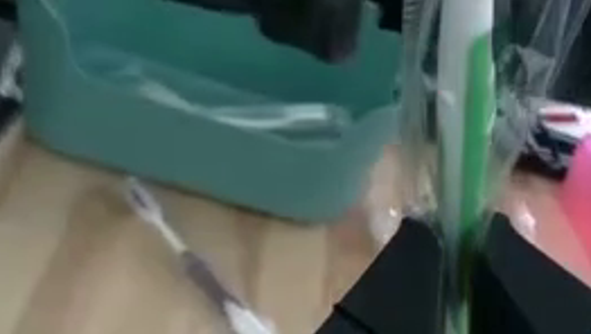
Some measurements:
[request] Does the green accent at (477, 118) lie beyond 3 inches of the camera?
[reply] yes
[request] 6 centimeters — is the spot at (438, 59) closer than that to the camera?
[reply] no
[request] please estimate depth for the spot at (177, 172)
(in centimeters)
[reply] It's about 52.3 centimeters away.
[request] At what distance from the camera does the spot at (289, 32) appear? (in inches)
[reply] The depth is 7.7 inches.
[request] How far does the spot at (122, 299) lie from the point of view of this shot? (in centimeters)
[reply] The depth is 44.3 centimeters.
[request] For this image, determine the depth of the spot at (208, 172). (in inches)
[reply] Approximately 20.4 inches.
